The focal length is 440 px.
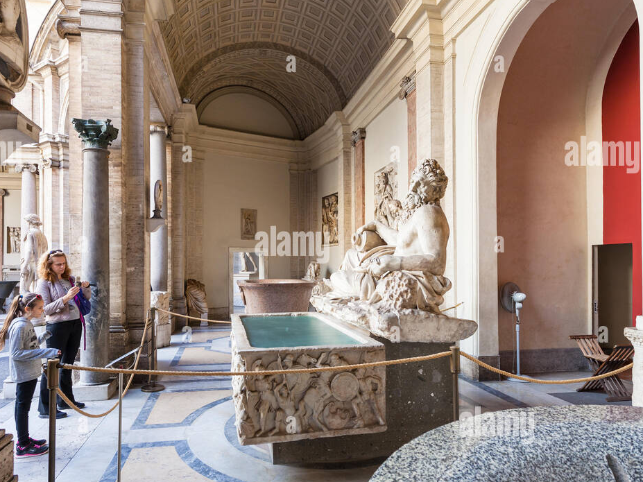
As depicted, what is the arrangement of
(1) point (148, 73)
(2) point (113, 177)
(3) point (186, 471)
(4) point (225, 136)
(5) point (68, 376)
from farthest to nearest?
(4) point (225, 136) > (1) point (148, 73) > (2) point (113, 177) > (5) point (68, 376) > (3) point (186, 471)

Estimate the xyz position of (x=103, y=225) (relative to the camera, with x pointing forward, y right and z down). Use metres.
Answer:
(5.41, -2.77, -0.19)

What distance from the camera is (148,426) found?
4.19 metres

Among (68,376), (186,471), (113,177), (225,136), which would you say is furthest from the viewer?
(225,136)

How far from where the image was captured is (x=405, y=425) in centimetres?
362

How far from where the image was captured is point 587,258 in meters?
7.57

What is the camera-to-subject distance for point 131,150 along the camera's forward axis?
6779mm

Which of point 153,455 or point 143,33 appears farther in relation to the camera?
point 143,33

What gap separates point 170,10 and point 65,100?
5903 millimetres

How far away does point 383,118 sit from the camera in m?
11.8

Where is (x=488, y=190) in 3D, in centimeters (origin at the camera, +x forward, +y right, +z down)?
(711, 259, -76)

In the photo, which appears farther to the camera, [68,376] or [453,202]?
[453,202]

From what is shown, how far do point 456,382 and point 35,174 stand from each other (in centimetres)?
1527

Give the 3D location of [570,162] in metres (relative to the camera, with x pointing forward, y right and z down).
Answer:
(7.61, 4.06, -1.25)

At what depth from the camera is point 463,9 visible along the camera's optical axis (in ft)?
25.3

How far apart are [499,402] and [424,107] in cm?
537

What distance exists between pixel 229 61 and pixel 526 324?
12.4 meters

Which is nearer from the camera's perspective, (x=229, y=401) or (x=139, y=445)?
(x=139, y=445)

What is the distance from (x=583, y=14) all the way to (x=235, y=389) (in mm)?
7558

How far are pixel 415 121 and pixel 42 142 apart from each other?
9726 millimetres

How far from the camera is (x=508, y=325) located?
23.7ft

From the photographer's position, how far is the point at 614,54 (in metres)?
7.34

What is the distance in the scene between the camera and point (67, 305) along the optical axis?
14.4ft
